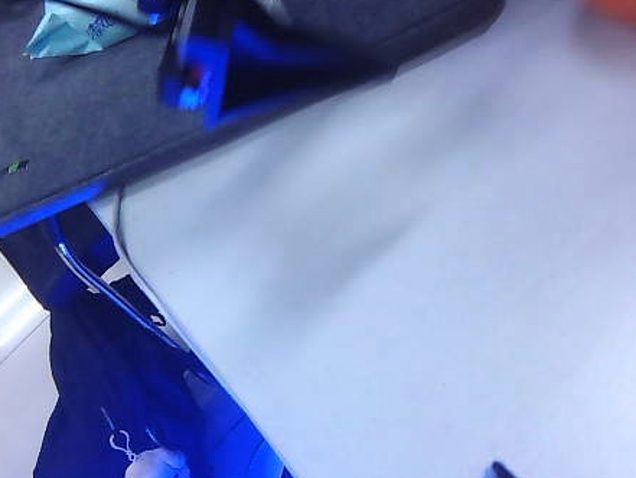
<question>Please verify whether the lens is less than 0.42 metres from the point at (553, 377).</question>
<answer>Yes.</answer>
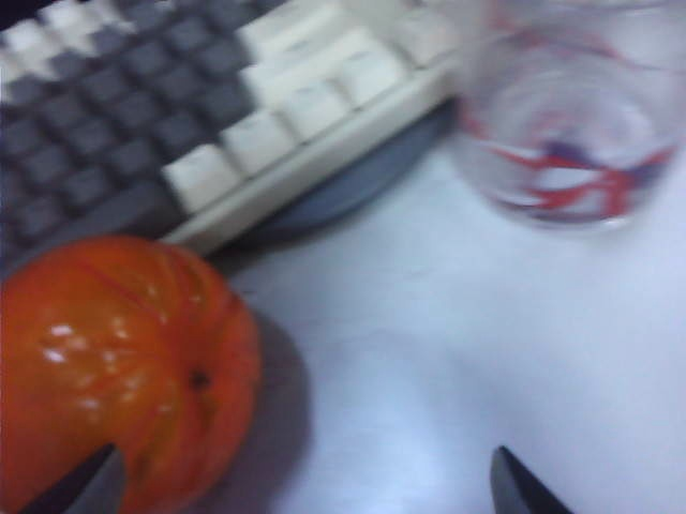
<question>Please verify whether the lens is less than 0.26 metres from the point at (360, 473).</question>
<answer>Yes.</answer>
